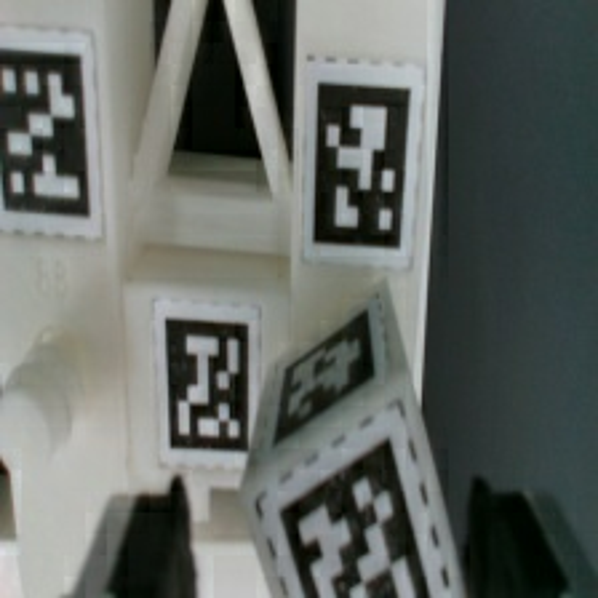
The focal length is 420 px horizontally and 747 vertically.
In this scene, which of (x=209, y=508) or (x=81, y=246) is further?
(x=209, y=508)

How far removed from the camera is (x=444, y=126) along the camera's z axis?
0.19m

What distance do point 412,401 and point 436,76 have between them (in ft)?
0.15

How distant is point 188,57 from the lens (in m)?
0.10

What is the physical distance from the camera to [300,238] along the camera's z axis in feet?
0.32

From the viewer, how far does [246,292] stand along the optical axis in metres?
0.10

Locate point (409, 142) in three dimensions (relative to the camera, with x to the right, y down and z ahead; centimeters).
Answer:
(2.3, -1.9, 9.3)

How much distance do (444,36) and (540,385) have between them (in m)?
0.11

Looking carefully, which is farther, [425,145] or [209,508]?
[209,508]

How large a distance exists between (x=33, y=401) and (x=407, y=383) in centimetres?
7.5

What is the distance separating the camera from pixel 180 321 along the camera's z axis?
10.0 centimetres

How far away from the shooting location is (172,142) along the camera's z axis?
10.9cm

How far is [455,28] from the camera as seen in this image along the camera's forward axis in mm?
178

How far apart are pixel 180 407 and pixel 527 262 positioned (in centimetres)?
16.7

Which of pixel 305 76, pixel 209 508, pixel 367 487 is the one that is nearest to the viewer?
pixel 367 487

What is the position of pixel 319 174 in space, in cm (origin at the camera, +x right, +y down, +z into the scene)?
(0.3, -1.5, 9.4)

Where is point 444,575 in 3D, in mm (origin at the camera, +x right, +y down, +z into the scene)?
(24, 27, 73)

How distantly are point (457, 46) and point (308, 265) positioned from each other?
4.64 inches

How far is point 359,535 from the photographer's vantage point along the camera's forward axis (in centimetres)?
7.1

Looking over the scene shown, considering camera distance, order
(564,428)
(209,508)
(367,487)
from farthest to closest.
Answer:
(564,428) > (209,508) > (367,487)

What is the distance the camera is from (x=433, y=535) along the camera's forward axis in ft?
0.23
